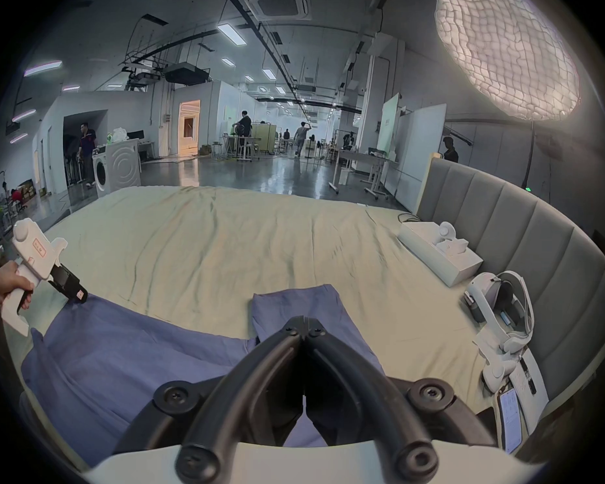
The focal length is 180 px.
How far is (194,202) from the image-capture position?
2.259 feet

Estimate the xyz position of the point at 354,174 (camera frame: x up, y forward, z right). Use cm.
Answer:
(196.8, 504.0, 150.6)

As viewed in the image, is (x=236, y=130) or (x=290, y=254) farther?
(x=236, y=130)

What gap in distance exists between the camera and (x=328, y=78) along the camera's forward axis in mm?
5207

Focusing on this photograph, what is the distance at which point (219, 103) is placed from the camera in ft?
16.37

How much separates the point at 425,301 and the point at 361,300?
173 mm

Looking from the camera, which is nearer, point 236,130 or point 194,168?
point 194,168

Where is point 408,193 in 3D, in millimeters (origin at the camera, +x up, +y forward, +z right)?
(799, 2702, 1759)

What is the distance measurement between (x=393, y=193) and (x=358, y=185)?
2.874 feet

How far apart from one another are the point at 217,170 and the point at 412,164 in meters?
3.97

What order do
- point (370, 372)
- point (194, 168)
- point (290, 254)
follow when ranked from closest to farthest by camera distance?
point (370, 372) < point (290, 254) < point (194, 168)

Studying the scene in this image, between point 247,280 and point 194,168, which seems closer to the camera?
point 247,280

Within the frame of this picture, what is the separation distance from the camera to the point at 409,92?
412.7cm

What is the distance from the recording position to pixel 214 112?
5.13 m

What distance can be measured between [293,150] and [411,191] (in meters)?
4.69

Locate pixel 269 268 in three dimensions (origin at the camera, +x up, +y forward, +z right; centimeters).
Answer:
(-6.0, 41.0, -7.5)

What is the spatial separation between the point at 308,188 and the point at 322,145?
3.75m

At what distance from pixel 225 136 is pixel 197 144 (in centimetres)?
132.3

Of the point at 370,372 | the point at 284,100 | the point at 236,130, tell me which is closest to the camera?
the point at 370,372

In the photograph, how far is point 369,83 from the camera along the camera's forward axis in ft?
13.29

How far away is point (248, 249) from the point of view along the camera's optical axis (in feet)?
1.51

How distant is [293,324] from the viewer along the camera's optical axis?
0.09m

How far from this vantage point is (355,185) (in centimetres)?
387.0
